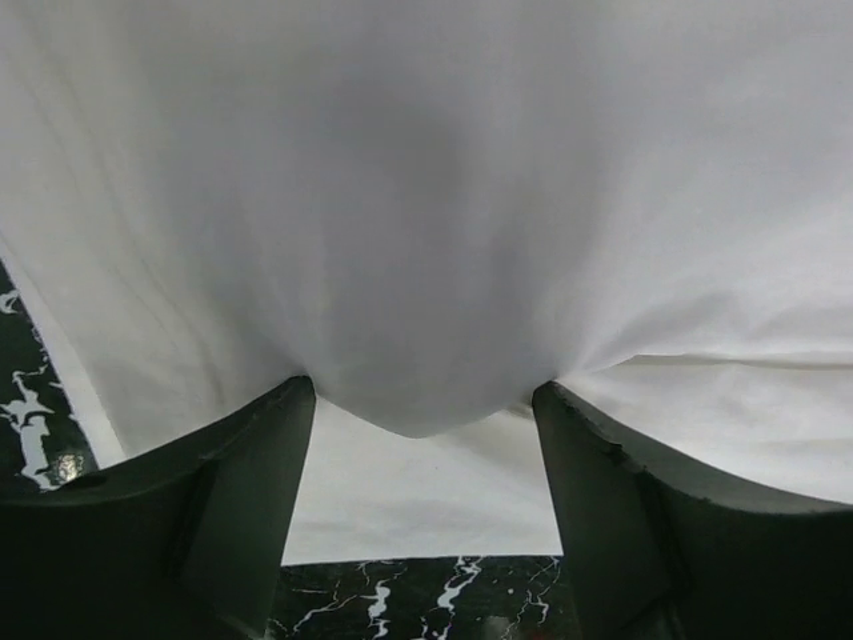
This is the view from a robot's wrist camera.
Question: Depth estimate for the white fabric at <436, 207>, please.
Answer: Maybe 12.0 cm.

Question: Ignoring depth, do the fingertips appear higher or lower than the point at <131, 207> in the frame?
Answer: In the frame, the fingertips appear lower than the point at <131, 207>.

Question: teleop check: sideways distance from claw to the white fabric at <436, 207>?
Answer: Around 0.4 cm to the right.

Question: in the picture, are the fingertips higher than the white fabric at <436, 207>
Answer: No.

